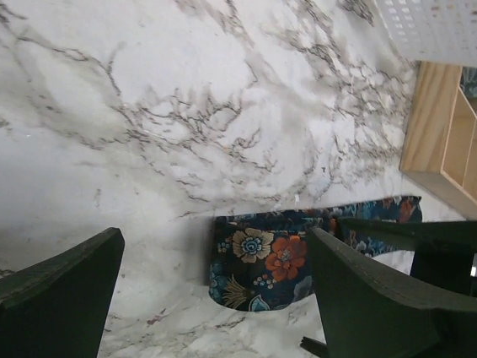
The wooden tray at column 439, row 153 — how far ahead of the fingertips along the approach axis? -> About 214 mm.
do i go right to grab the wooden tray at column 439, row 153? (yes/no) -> yes
